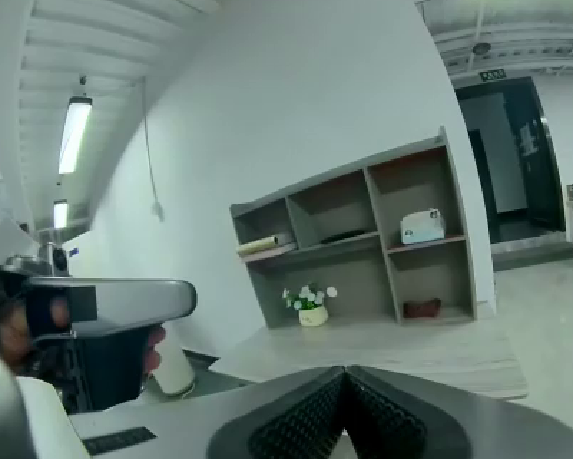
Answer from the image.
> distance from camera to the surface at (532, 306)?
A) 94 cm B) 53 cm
A
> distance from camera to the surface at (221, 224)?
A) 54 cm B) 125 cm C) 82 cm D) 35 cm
B
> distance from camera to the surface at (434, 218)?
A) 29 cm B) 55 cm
B
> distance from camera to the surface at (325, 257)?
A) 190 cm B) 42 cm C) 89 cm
C
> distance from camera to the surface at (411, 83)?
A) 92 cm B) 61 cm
B
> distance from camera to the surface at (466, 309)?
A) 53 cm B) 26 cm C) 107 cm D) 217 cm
A
